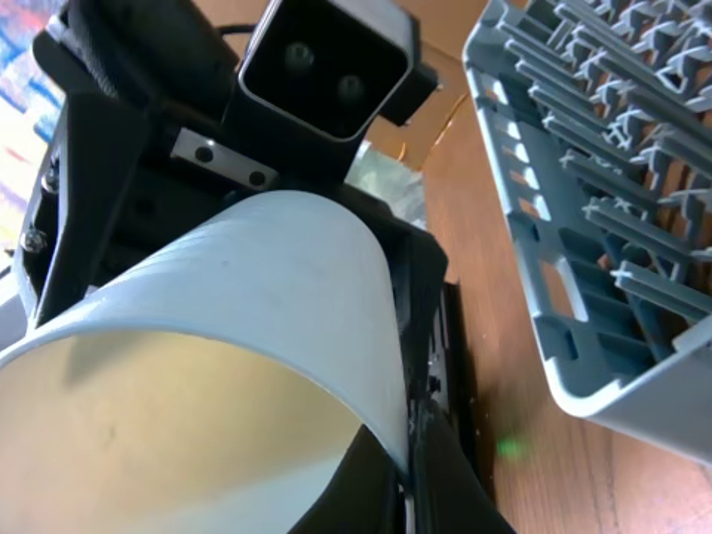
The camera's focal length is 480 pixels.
Where along the depth axis is the surface at (660,378), counting from the camera in cm? 18.5 cm
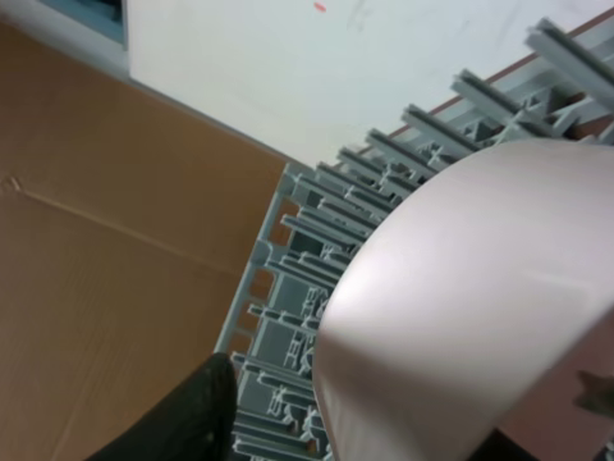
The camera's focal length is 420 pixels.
Where along the depth axis is the surface at (8,113), counting from the camera in cm? 57.2 cm
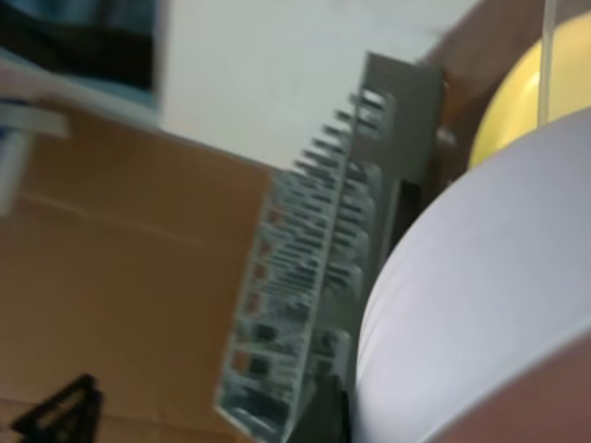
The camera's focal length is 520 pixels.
Where along the depth axis is the surface at (56,101), counting from the camera in cm? 115.9 cm
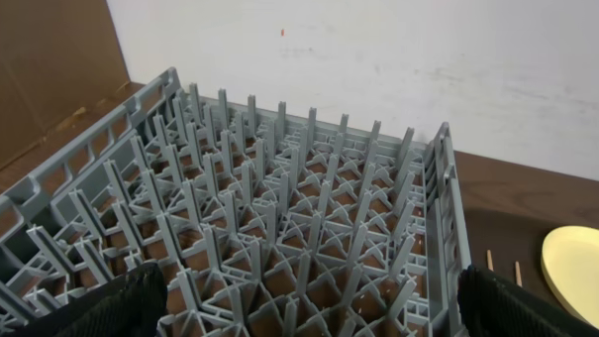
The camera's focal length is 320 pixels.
Where along the depth axis is the surface at (288,148), counting from the camera in cm? 56.5 cm
